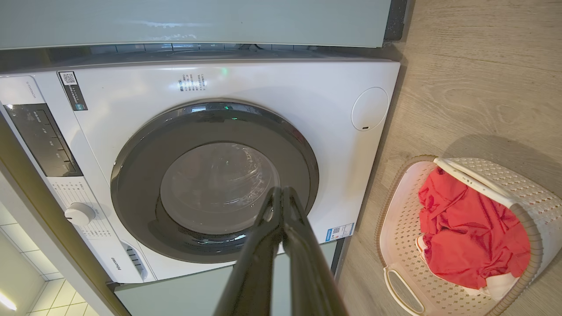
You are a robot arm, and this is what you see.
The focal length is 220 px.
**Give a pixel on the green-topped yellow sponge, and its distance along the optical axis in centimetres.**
no green-topped yellow sponge in view

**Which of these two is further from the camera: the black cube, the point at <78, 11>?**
not in view

